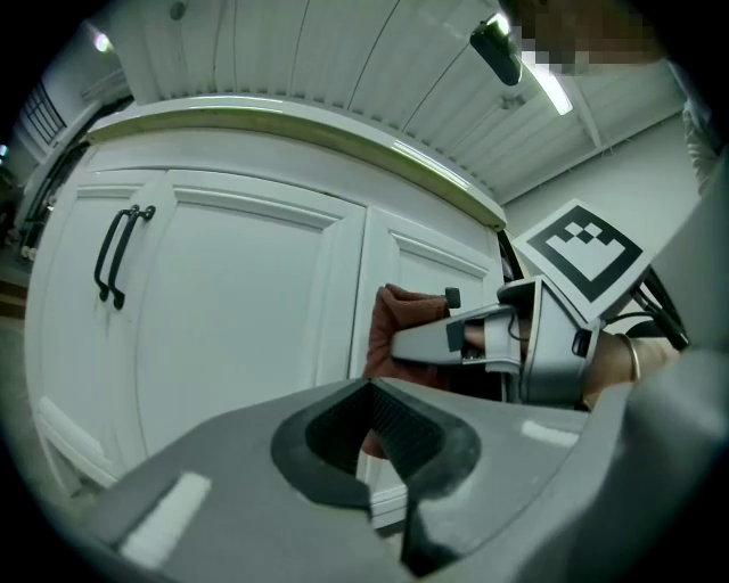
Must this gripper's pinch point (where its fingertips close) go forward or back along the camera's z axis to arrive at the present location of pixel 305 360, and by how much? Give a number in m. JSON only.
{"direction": "forward", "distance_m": 0.055}

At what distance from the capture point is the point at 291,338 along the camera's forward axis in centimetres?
16.5

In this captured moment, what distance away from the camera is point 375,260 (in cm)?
20.9

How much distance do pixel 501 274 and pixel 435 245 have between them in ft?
0.736

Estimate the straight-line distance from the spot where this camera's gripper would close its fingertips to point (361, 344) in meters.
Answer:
0.076

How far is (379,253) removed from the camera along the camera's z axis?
8.37 inches

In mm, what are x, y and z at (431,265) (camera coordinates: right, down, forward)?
(100, -40, 250)

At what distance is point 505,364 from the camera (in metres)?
0.081

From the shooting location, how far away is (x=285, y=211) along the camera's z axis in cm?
18.1

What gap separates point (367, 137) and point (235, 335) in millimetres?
313

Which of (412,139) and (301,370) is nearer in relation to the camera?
(301,370)

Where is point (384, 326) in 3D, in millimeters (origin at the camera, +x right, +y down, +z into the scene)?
(17, 31, 149)

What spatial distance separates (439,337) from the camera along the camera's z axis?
0.370 ft

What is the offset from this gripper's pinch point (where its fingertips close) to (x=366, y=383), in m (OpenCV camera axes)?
(-0.007, 0.003, -0.011)

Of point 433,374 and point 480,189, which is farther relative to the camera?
point 480,189

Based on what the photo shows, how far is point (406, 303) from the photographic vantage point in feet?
0.467

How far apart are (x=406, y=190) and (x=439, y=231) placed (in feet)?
0.295

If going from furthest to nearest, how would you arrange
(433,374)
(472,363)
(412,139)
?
(412,139), (433,374), (472,363)

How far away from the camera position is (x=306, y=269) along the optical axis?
183 millimetres

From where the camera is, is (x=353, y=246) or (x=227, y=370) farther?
(x=353, y=246)

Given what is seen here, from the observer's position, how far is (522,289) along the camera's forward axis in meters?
0.074

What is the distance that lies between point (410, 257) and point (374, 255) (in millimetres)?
60

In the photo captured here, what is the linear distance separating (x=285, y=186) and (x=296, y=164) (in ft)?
0.149

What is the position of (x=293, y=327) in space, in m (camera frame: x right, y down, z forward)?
(-0.074, 0.037, 0.168)

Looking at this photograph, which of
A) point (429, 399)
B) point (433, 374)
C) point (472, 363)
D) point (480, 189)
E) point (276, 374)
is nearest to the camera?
point (429, 399)

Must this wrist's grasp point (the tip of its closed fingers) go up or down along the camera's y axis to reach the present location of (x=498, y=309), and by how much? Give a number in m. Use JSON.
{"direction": "up", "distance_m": 0.043}

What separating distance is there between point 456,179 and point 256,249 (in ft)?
1.166
